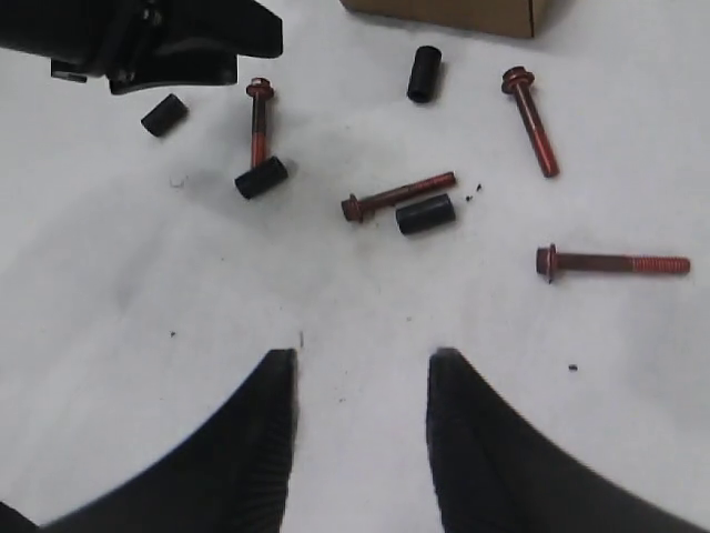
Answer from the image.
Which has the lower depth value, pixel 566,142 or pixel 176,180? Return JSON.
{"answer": "pixel 566,142"}
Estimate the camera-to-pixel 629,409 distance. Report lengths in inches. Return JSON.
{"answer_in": 10.7}
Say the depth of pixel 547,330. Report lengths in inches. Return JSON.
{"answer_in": 11.7}
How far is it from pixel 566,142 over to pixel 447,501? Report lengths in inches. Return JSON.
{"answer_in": 10.7}
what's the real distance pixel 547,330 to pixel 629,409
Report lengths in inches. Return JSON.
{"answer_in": 2.1}
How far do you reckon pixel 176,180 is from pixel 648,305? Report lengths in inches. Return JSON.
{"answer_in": 13.2}
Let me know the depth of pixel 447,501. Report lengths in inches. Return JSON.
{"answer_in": 4.0}
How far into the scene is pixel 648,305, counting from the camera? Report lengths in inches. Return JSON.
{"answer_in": 11.2}
